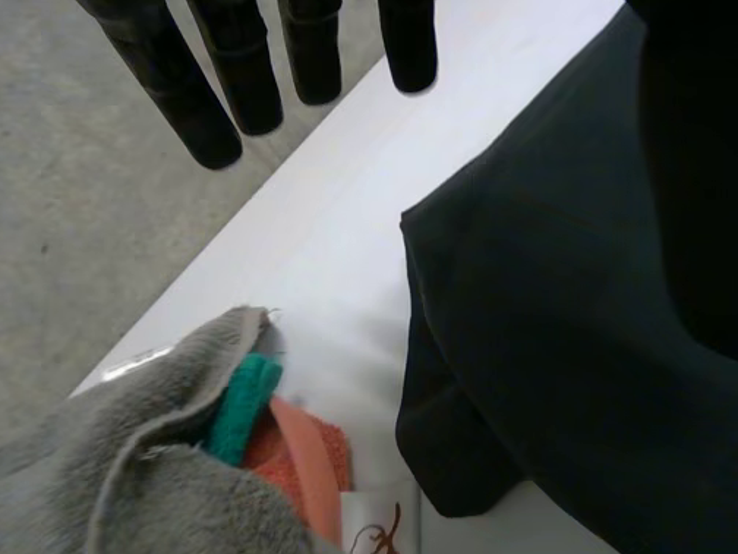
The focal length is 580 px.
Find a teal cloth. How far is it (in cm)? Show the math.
Position in the image: (246, 403)
Edge pixels: (223, 397), (261, 415)
Span in the image = √((261 - 223)² + (415 - 397)²) = 42 px
Real span ≈ 1.9 cm
Distance = focal length · real span / span in the image = 580 · 1.9 / 42 = 26.2 cm
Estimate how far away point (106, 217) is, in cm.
52.0
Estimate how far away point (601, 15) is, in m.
0.520
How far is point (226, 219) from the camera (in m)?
0.586
